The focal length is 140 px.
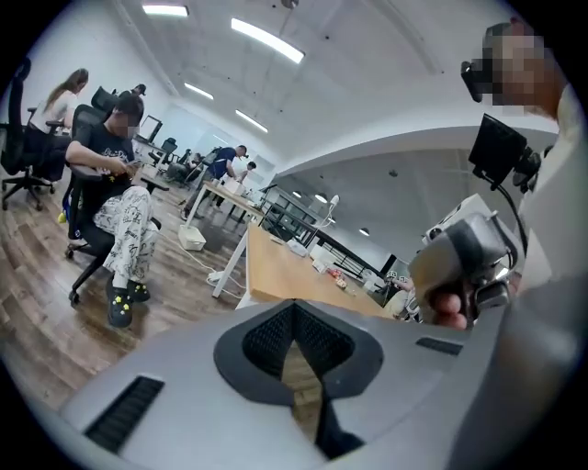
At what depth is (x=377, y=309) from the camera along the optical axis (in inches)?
32.59

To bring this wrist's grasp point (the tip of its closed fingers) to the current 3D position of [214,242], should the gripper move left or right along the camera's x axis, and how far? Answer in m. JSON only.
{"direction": "left", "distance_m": 1.055}

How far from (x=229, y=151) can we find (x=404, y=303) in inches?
127.72

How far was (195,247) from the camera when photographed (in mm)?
1428

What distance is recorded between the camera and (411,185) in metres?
2.748

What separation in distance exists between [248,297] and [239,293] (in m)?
1.117

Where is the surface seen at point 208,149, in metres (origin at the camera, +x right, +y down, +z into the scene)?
(-3.029, -2.965, 4.117)

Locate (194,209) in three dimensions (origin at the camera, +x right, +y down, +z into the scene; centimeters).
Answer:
(-133.7, -29.4, 165.6)

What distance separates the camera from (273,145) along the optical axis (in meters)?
4.970

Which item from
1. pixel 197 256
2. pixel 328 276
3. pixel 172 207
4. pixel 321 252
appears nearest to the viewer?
pixel 328 276

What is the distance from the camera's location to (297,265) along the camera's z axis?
765 mm

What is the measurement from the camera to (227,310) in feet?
3.333

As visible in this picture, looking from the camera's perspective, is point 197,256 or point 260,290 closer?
point 260,290

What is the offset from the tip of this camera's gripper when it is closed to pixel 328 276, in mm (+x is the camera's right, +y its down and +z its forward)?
(248, 270, 825)

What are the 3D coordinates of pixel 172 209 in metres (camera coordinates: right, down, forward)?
(-2.019, -0.362, 1.893)

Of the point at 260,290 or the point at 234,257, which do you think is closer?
the point at 260,290

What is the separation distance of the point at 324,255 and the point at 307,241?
369mm

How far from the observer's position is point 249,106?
388.6cm

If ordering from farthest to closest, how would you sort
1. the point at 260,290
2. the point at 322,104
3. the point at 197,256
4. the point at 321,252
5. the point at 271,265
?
the point at 322,104 > the point at 197,256 > the point at 321,252 > the point at 271,265 > the point at 260,290

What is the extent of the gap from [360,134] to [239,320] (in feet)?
7.430

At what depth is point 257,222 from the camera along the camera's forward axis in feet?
6.596

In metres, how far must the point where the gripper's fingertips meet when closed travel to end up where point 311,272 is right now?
0.739

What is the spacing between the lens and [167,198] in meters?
2.127

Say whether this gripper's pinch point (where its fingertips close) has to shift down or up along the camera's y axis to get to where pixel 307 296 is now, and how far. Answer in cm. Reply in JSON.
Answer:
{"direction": "down", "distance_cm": 18.4}

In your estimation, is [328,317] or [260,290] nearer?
[328,317]

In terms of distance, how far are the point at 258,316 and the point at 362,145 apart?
1.901 meters

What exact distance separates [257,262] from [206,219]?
2600 millimetres
